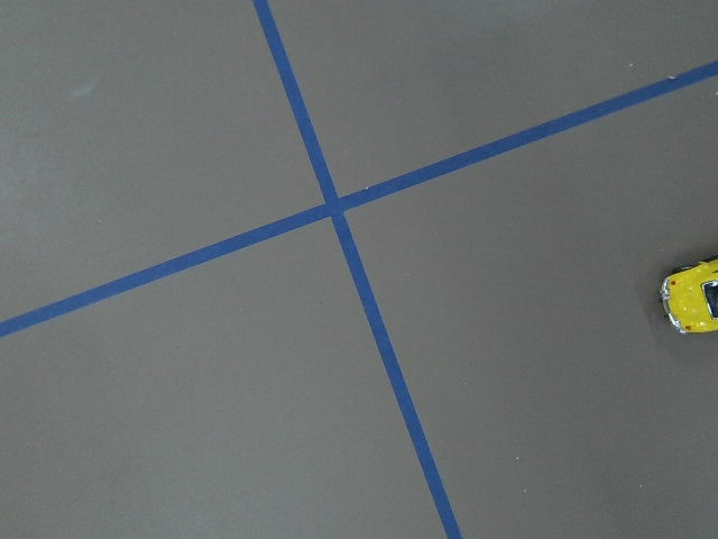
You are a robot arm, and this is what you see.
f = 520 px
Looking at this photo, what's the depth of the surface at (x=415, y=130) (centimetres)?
It's roughly 38.4 cm from the lens.
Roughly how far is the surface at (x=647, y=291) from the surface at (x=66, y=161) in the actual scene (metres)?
approx 0.440 m
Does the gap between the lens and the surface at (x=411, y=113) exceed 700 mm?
No
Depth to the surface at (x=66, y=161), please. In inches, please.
It's roughly 15.0 in from the lens.
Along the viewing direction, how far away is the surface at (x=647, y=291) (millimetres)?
Estimated at 386 mm.
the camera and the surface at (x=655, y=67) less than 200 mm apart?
No
